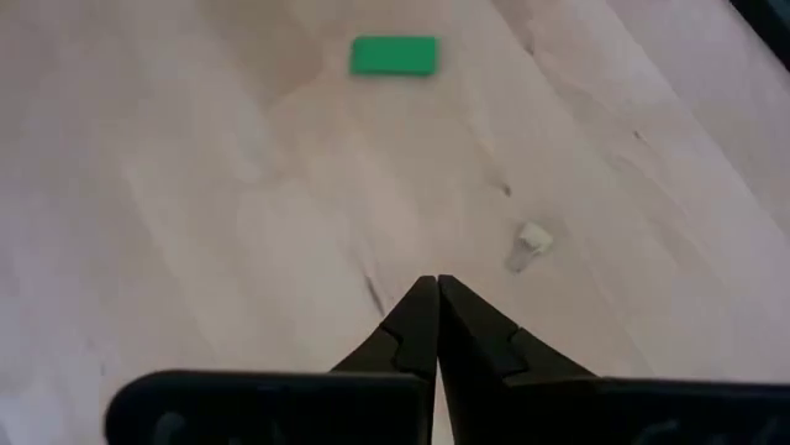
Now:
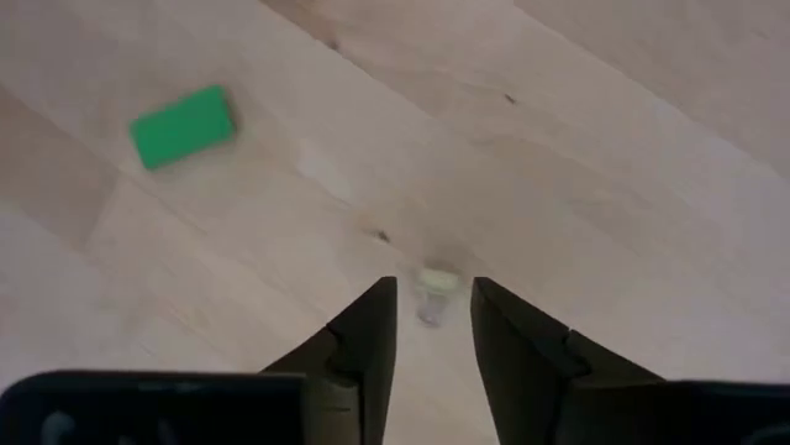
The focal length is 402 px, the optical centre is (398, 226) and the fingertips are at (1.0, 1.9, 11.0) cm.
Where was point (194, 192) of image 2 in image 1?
[377, 101]
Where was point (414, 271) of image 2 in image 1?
[520, 225]
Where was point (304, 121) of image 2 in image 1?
[484, 88]
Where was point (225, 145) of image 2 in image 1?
[418, 78]
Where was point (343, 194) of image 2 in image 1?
[489, 149]
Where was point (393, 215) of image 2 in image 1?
[520, 177]
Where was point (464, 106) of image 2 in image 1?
[603, 126]
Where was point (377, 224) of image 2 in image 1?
[505, 179]
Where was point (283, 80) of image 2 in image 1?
[482, 56]
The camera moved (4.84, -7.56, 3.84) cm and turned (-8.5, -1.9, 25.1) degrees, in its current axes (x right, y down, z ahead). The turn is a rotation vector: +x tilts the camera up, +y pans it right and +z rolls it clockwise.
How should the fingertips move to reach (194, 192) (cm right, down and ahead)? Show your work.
Match in image 1: (377, 101)
Lens distortion: small
With the camera's turn undone = (377, 101) rotated by (8.5, 1.9, -25.1) degrees = (322, 54)
Shift in y = 54 - 192 = -138 px
Pixels from centre = 54 - 226 = -172 px
Depth = (focal length × move down - pixels from centre × move ahead) / shift = (402 × (-7.56) - (-172) × 3.84) / (-138) = (-3039.12 - (-660.48)) / (-138) = -2378.64 / (-138) = 17.2 cm
Right of the camera = (x - centre x) × depth / focal length = (194 - 398) × 17.2 / 402 = -8.7 cm
Down from the camera = (y - centre y) × depth / focal length = (192 - 226) × 17.2 / 402 = -1.5 cm
Offset = (right, down, depth) - fingertips = (-8.7, -1.5, 17.2) - (1.0, 1.9, 11.0) = (-9.7, -3.4, 6.2) cm
If I closed now, would that point be between the fingertips? no
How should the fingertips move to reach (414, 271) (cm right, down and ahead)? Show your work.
Match in image 1: (520, 225)
Lens distortion: small
With the camera's turn undone = (520, 225) rotated by (8.5, 1.9, -25.1) degrees = (512, 110)
Shift in y = 110 - 271 = -161 px
Pixels from centre = 110 - 226 = -116 px
Depth = (focal length × move down - pixels from centre × move ahead) / shift = (402 × (-7.56) - (-116) × 3.84) / (-161) = (-3039.12 - (-445.44)) / (-161) = -2593.68 / (-161) = 16.1 cm
Right of the camera = (x - centre x) × depth / focal length = (414 - 398) × 16.1 / 402 = 0.6 cm
Down from the camera = (y - centre y) × depth / focal length = (271 - 226) × 16.1 / 402 = 1.8 cm
Offset = (right, down, depth) - fingertips = (0.6, 1.8, 16.1) - (1.0, 1.9, 11.0) = (-0.4, -0.1, 5.1) cm
If I closed now, would that point be between the fingertips? no
